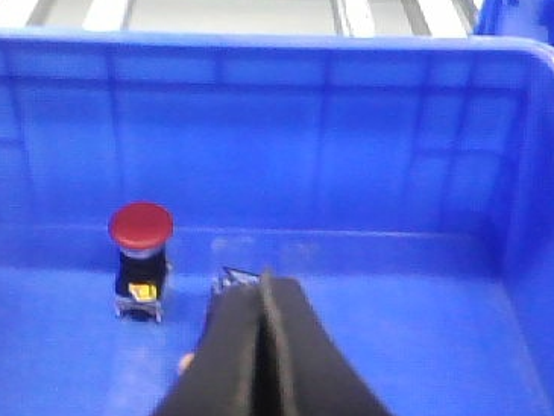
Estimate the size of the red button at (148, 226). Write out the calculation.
Actual span ~ 3.7 cm
Edges: (110, 226), (172, 226)
Apparent span = 172 - 110 = 62 px
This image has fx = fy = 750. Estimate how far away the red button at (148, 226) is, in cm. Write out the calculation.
Depth = focal length * actual span / apparent span = 750 * 3.7 / 62 = 44.8 cm
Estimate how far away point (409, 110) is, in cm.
49.5
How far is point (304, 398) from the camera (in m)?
0.080
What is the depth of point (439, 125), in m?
0.503
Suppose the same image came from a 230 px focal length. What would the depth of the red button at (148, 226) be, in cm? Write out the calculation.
Depth = focal length * actual span / apparent span = 230 * 3.7 / 62 = 13.7 cm
